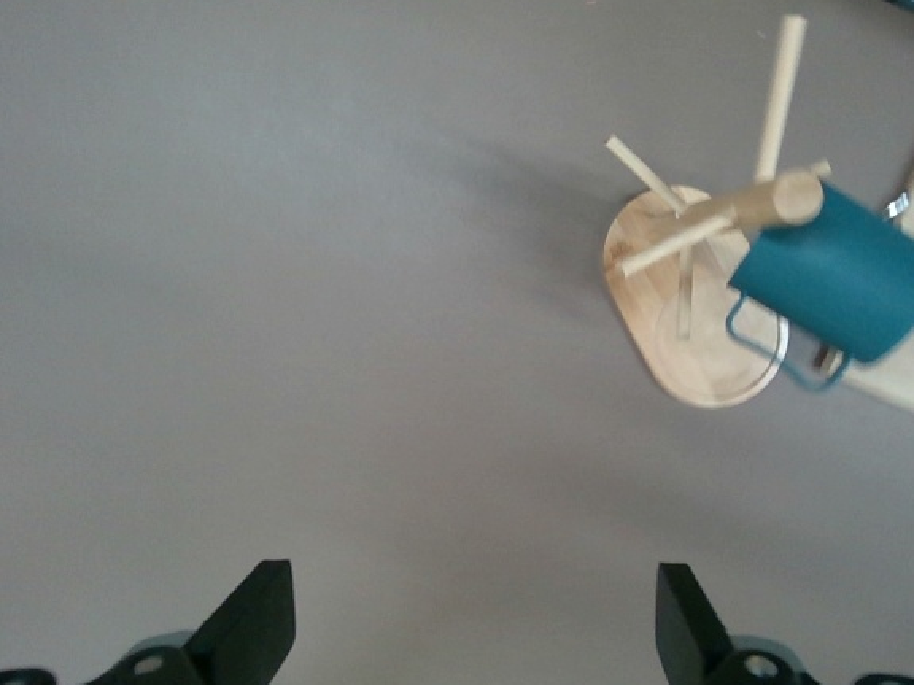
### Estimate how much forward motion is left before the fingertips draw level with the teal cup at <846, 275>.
About 17.0 cm

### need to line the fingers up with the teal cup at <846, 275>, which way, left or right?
Right

